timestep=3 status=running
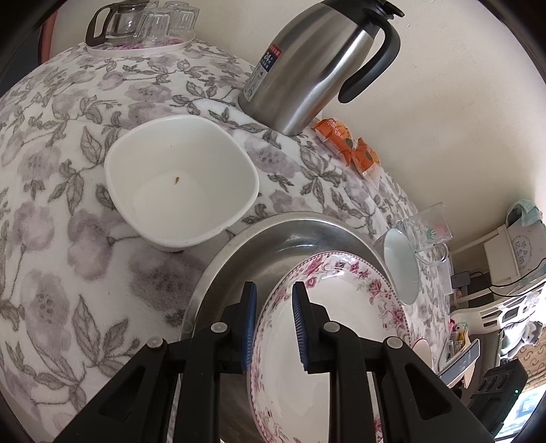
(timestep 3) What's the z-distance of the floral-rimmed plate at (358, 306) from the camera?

18.8 centimeters

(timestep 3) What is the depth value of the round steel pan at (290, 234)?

15.7 centimeters

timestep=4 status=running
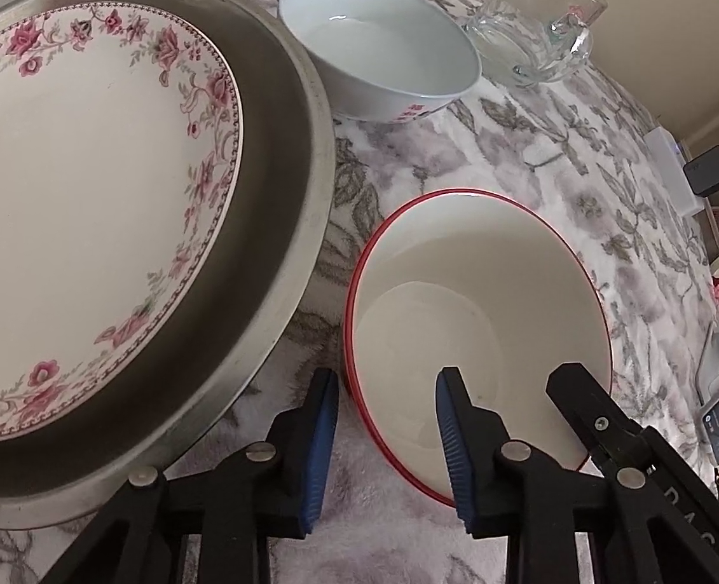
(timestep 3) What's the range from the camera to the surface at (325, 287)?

17.3 centimeters

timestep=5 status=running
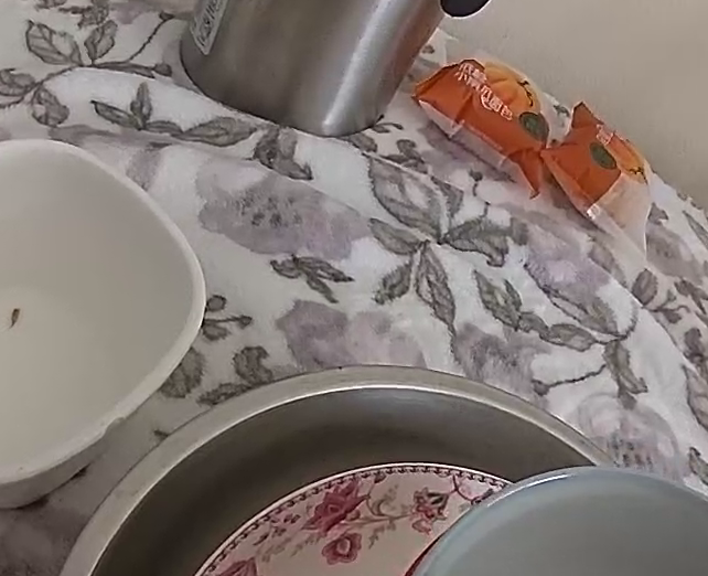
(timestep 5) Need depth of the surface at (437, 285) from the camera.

32.6 centimeters

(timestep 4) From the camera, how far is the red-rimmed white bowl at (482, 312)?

18.2 centimeters

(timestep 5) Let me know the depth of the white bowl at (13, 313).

23.6 centimeters

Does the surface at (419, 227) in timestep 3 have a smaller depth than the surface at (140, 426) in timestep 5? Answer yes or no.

no

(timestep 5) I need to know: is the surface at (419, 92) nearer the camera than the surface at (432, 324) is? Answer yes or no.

no

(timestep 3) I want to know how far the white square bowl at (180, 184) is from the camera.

19.1 centimeters

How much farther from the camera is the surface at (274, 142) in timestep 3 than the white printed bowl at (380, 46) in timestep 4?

7.6 centimeters

